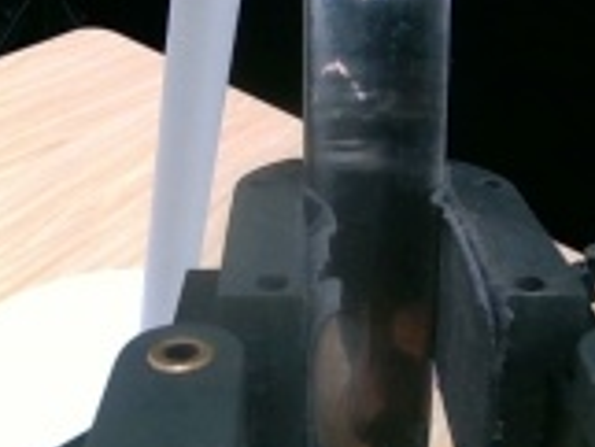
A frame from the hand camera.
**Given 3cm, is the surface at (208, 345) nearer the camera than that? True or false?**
False.

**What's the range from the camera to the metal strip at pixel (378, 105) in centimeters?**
9

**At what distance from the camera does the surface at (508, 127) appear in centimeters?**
107

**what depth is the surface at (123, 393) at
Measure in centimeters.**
7

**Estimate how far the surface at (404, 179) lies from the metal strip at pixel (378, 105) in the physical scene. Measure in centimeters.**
1

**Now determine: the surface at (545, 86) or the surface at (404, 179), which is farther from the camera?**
surface at (545, 86)

